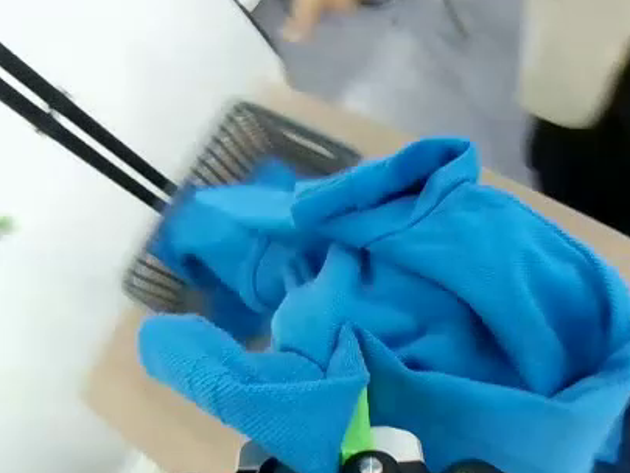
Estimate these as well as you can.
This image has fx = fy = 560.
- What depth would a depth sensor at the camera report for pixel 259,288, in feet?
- About 1.9 feet
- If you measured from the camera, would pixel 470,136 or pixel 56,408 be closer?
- Pixel 56,408
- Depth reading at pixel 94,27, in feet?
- About 3.7 feet
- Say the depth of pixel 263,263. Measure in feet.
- About 1.9 feet
